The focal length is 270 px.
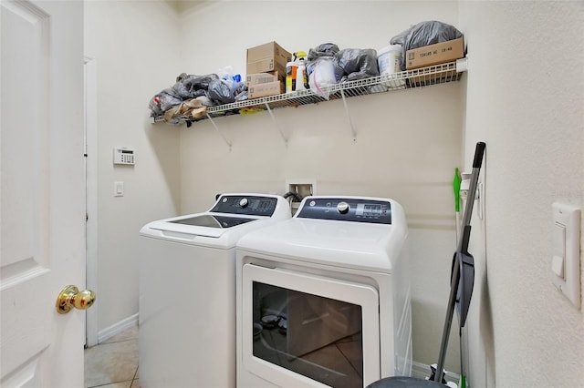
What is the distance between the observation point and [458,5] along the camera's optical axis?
5.34ft

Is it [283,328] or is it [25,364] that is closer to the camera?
[25,364]

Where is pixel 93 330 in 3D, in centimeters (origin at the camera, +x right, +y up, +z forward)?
(-154, -106, 208)

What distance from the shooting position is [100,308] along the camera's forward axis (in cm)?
212

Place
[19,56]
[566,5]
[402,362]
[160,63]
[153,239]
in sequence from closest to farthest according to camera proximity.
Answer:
[566,5], [19,56], [402,362], [153,239], [160,63]

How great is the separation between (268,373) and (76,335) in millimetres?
744

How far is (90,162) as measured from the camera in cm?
204

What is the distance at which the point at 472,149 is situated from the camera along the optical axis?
123 centimetres

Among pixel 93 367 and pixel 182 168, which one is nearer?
pixel 93 367

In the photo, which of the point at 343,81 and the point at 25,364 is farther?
the point at 343,81

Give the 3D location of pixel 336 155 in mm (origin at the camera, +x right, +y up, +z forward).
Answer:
(332, 291, 2004)

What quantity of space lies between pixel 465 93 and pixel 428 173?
0.50 m

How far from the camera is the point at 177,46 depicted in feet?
9.17

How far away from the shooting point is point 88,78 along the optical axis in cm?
204

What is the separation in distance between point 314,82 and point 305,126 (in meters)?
0.49

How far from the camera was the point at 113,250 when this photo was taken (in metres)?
2.22

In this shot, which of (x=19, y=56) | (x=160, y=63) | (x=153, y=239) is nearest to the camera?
(x=19, y=56)

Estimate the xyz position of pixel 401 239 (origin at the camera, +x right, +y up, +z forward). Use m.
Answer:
(0.50, -0.21, 1.22)

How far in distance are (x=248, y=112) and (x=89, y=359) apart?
2.20m

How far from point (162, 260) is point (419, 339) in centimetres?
166

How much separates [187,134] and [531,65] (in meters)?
2.76

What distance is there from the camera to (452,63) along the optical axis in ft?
4.52

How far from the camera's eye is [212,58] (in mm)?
2625
